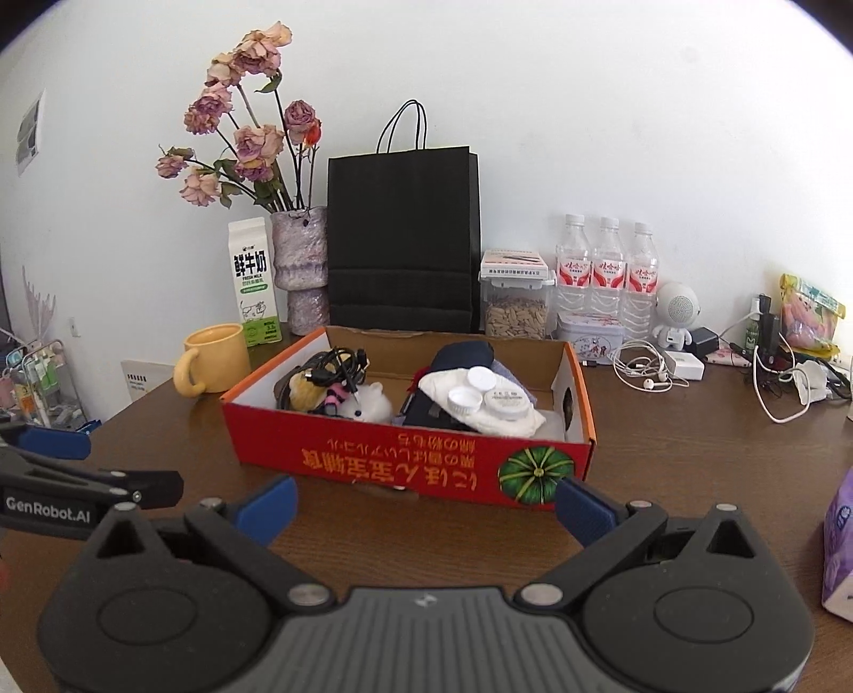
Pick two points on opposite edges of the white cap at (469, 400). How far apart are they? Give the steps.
True span ≈ 2.9 cm
Edge pixels: (448, 400), (482, 400)
Span in the image = 482 - 448 = 34 px
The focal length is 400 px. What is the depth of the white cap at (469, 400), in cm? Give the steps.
Depth = focal length · true span / span in the image = 400 · 2.9 / 34 = 34.1 cm
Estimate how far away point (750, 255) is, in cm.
53.5
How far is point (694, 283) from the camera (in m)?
0.595
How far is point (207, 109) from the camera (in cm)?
43.3
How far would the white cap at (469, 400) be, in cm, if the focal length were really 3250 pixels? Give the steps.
Depth = focal length · true span / span in the image = 3250 · 2.9 / 34 = 277.2 cm
